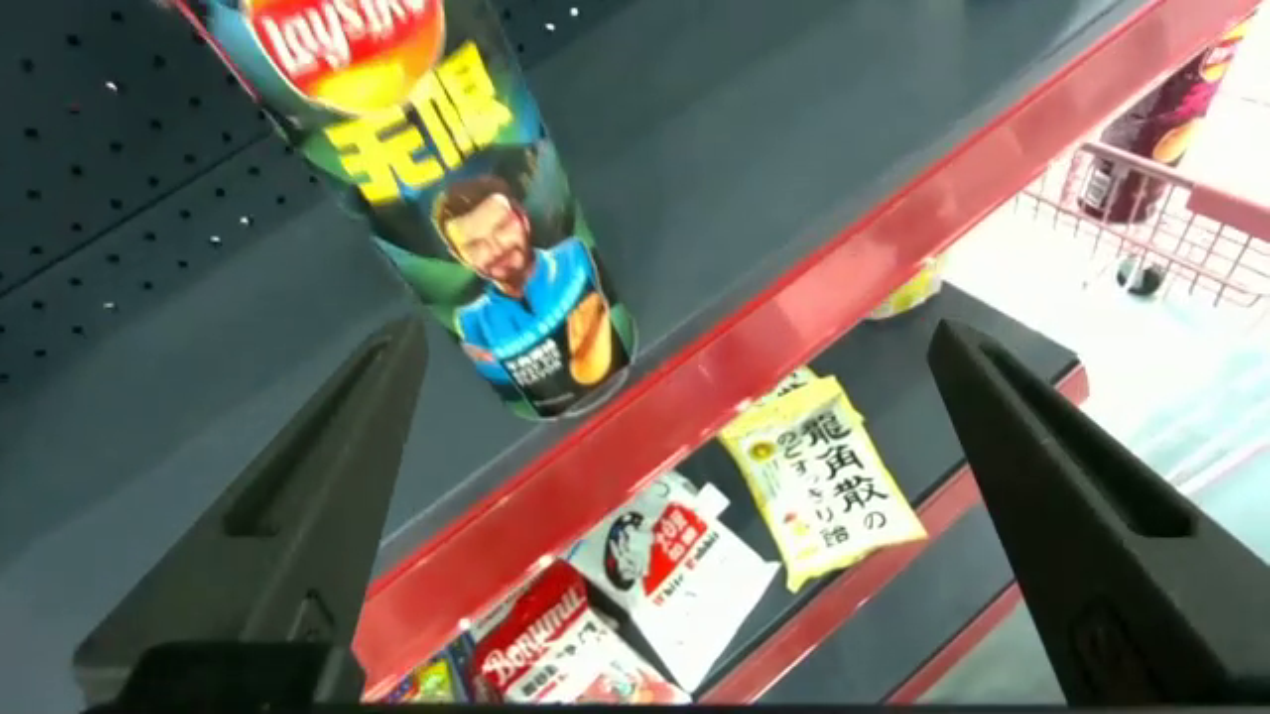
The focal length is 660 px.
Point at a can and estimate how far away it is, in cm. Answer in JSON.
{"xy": [385, 86], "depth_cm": 15.9}
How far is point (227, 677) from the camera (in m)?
0.063
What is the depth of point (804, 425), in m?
0.674
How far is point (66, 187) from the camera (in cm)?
37.7
